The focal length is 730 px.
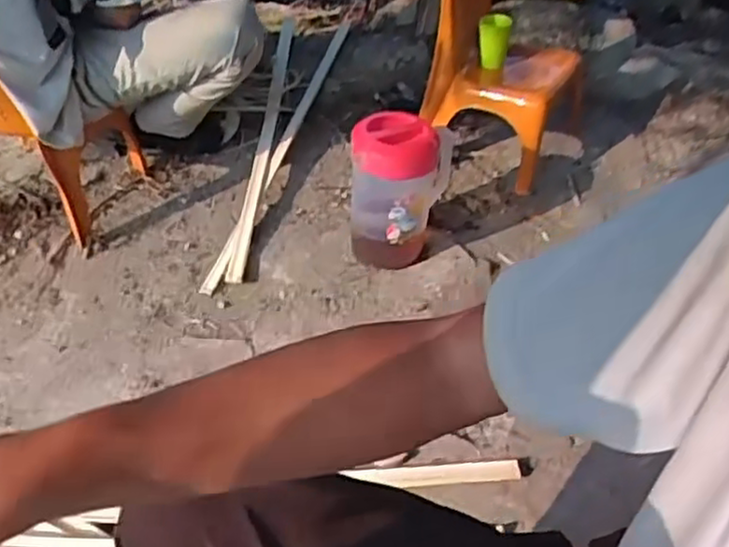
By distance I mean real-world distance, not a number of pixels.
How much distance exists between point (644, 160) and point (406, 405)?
162.7cm

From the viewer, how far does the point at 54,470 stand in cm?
31.4

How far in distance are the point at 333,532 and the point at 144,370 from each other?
804 mm

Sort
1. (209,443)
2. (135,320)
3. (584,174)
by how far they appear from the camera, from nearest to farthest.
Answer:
(209,443) < (135,320) < (584,174)

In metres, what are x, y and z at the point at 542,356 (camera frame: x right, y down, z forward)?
(0.081, 0.038, 0.333)

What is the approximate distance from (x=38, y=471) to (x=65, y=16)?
1182 mm

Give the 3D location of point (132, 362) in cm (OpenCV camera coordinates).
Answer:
(-39.4, 15.1, 123.9)

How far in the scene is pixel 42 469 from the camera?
1.017 ft

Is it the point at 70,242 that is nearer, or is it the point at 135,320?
the point at 135,320

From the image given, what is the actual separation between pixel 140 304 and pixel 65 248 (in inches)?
8.75

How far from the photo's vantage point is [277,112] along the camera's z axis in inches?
69.84

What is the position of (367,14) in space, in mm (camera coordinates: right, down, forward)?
(10, -792, 2239)

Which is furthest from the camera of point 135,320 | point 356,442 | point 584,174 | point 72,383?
point 584,174

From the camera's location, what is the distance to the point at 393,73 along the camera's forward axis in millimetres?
2024

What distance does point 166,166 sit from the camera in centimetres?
169.1

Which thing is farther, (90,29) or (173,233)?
(173,233)

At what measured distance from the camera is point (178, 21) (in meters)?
1.308

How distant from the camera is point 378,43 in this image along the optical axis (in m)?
2.033

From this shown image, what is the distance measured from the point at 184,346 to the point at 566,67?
1.043 metres

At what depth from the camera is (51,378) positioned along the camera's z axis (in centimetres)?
120.5

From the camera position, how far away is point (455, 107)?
1685 mm

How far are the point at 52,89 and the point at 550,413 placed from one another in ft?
4.018
